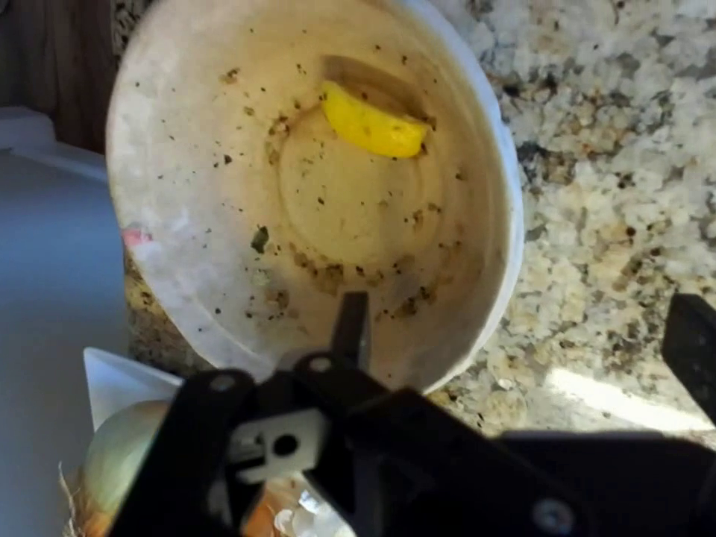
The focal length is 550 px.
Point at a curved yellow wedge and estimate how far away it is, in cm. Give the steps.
Pixel: (374, 127)
Edges: (321, 103), (420, 148)
Size in the image = √((420 - 321)² + (148 - 103)²) = 109 px
Physical size ≈ 5.4 cm
Distance from the camera = focal length × physical size / size in the image = 550 × 5.4 / 109 = 27.2 cm
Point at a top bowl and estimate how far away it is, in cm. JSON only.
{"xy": [347, 201], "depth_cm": 29.3}
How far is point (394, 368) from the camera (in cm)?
26.7
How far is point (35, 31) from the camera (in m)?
1.508
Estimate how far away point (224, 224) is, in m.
0.306
